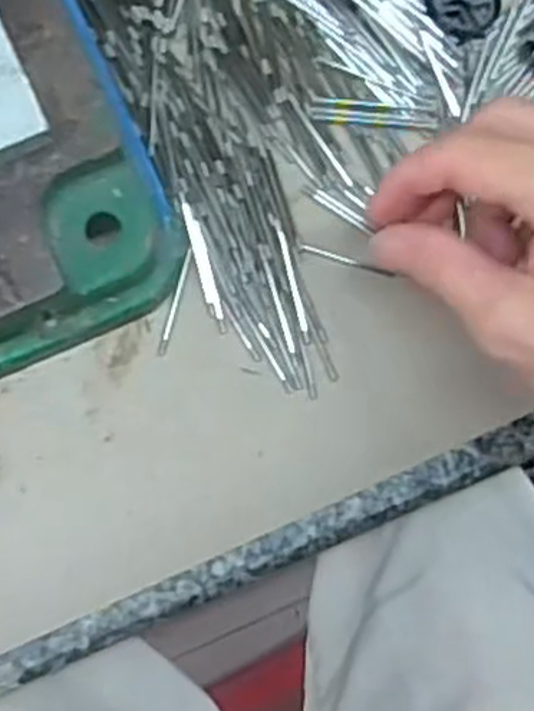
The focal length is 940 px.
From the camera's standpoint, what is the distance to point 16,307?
0.928 ft

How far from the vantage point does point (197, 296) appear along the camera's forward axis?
0.33 m

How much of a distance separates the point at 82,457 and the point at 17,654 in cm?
6.8

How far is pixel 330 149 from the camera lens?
0.34 meters

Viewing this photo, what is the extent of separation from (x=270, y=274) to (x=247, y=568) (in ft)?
0.33

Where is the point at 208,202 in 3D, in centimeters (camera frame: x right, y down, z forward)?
(-2.1, -5.3, 32.9)

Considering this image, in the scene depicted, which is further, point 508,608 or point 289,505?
point 508,608

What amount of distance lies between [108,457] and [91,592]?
4.5cm

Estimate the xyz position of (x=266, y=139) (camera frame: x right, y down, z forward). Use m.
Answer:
(-0.001, -0.077, 0.339)

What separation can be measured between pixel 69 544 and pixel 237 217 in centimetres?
12.7

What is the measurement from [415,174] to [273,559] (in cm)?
13.4

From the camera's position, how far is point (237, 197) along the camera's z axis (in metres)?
0.33

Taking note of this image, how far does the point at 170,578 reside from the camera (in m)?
0.31

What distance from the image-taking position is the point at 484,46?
1.148 feet

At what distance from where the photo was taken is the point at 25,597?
1.006 feet

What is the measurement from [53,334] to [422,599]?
0.947 feet

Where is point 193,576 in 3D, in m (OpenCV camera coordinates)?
(-0.025, 0.075, 0.313)

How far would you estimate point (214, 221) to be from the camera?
327 mm

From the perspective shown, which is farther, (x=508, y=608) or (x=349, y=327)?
(x=508, y=608)

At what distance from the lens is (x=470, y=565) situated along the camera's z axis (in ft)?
1.68
